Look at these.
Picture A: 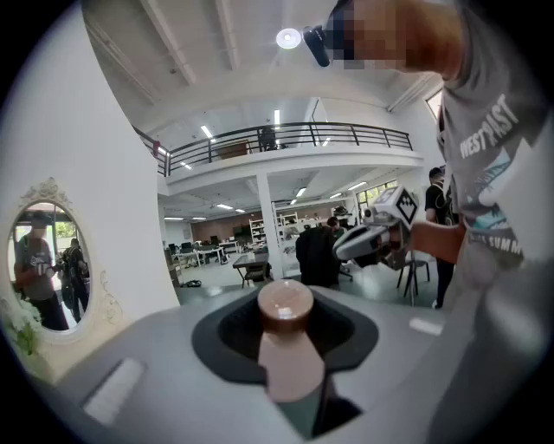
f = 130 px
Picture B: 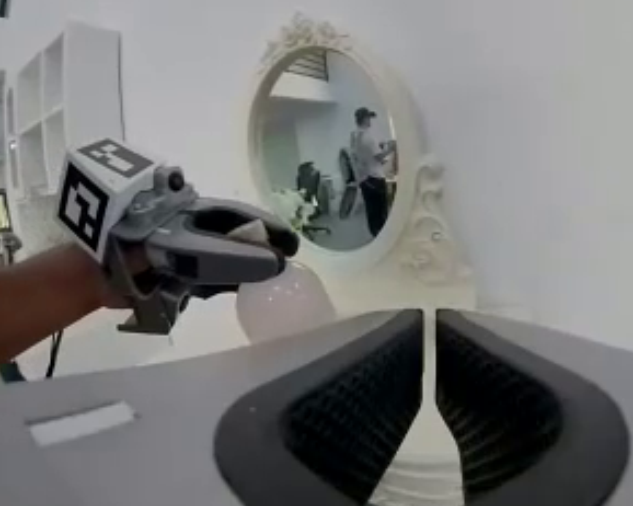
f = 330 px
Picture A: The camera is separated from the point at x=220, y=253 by 20ft.
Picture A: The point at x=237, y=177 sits 10ft from the camera.
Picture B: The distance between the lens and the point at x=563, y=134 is 2ft.
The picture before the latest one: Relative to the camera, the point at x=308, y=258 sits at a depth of 4ft.
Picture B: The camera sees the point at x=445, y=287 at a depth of 3ft.
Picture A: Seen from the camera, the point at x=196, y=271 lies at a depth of 16ft.
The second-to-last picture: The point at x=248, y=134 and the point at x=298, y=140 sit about 5ft from each other.
